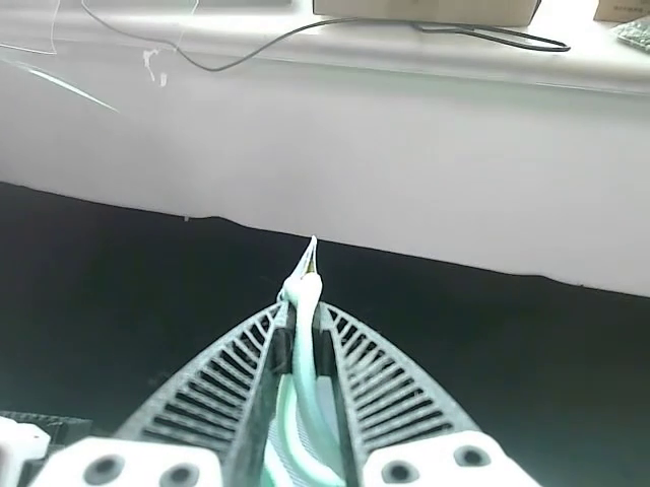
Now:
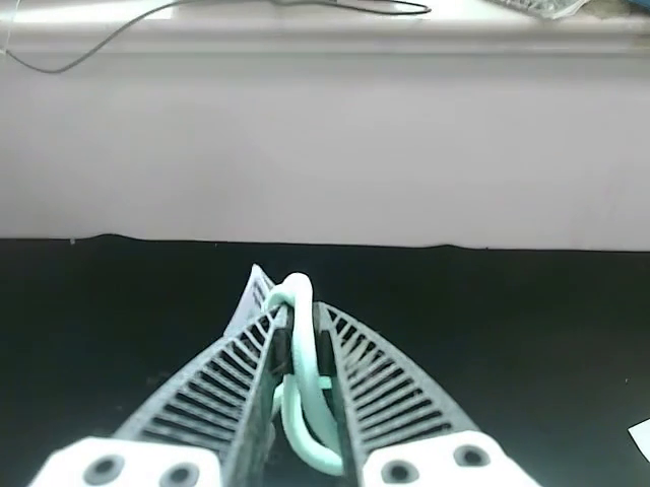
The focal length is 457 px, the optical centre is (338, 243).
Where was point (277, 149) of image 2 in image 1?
[390, 161]
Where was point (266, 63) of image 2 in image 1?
[398, 82]
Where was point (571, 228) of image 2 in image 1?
out of view
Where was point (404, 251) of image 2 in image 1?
[495, 275]
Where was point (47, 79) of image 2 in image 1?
[203, 76]
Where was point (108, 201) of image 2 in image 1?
[228, 189]
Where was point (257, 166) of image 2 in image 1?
[368, 175]
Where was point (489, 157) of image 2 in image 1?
[600, 195]
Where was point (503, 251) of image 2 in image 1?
[598, 291]
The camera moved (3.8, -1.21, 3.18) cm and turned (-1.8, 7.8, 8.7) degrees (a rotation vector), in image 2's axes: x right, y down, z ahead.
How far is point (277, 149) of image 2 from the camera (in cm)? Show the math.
In image 1: (390, 161)
Lens distortion: small
Corrected for the turn = (390, 161) rotated by (1.8, -7.8, -8.7) degrees = (314, 144)
Parallax in x = 314 − 277 = 37 px
Pixels from centre = 314 − 338 = -24 px
Depth = (focal length × move right − pixels from centre × move ahead) / parallax = (457 × 3.8 − (-24) × 3.18) / 37 = (1736.6 − (-76.32)) / 37 = 1812.92 / 37 = 49.0 cm
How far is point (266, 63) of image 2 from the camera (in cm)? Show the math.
In image 1: (398, 82)
Lens distortion: small
Corrected for the turn = (398, 82) rotated by (1.8, -7.8, -8.7) degrees = (310, 64)
Parallax in x = 310 − 266 = 44 px
Pixels from centre = 310 − 338 = -28 px
Depth = (focal length × move right − pixels from centre × move ahead) / parallax = (457 × 3.8 − (-28) × 3.18) / 44 = (1736.6 − (-89.04)) / 44 = 1825.64 / 44 = 41.5 cm
